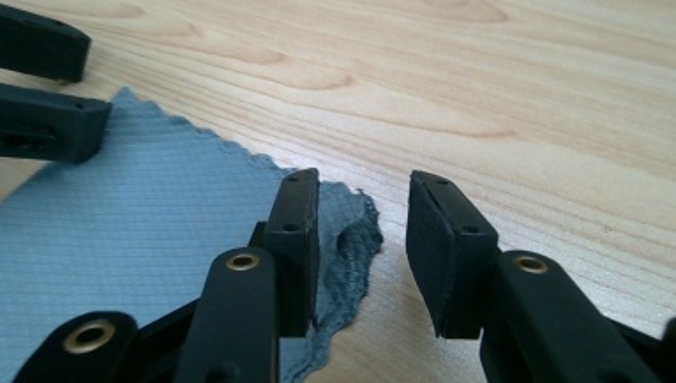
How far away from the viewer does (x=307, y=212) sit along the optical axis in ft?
0.252

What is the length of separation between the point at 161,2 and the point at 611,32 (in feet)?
0.685

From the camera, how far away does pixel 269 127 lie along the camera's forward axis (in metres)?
0.148

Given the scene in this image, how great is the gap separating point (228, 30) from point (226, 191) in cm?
8.8

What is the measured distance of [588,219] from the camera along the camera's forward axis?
0.121 m

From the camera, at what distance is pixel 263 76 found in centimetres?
16.1

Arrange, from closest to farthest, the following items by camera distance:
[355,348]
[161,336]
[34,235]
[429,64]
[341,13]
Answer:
[161,336]
[355,348]
[34,235]
[429,64]
[341,13]

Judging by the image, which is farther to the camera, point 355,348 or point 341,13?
point 341,13

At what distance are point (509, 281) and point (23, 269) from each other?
146mm

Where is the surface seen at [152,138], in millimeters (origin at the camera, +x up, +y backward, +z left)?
(20, -146, 71)

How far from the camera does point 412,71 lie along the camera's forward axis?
15.7 centimetres

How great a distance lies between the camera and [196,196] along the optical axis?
0.134m

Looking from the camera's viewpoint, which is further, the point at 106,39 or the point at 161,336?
the point at 106,39

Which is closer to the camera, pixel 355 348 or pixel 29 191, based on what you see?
pixel 355 348

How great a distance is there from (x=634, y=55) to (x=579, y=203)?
0.077 meters

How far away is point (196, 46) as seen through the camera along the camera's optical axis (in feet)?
0.571

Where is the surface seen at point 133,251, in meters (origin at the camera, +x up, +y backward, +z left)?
(-0.020, -0.126, 0.068)

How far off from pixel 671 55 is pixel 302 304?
17.6 centimetres

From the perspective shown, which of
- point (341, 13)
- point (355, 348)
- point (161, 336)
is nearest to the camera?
point (161, 336)

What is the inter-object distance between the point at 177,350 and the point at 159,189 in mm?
88

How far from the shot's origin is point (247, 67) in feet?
0.541

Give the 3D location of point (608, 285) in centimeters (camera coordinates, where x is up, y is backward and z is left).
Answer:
(-2.7, -11.1, -7.8)

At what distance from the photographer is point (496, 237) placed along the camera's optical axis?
0.071 m
